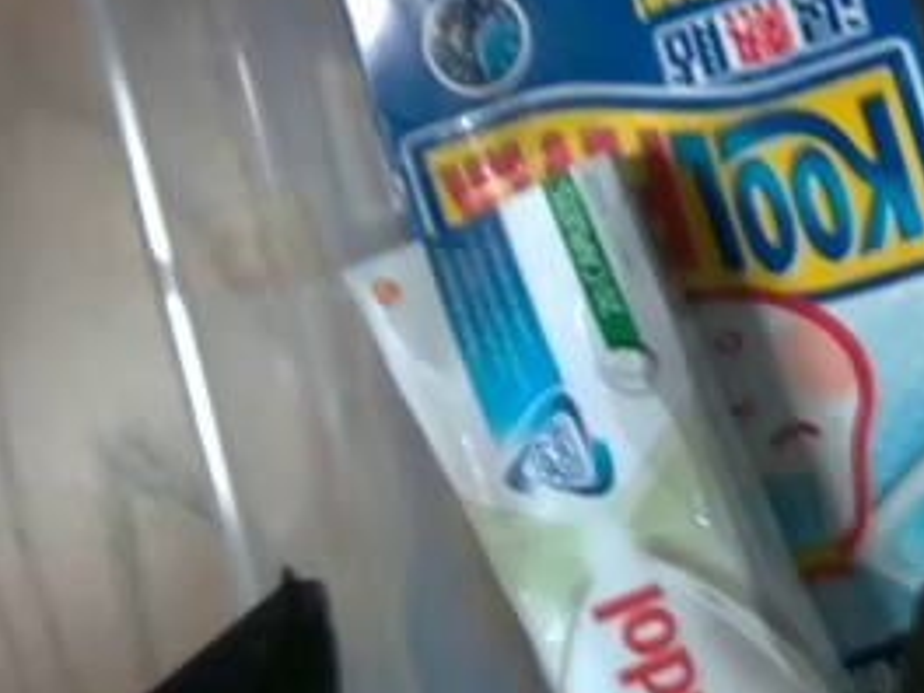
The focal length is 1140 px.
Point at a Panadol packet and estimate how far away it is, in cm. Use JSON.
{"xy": [516, 313], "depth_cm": 18.5}
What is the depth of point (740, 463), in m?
0.19
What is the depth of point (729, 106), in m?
0.20
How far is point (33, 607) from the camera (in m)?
0.27
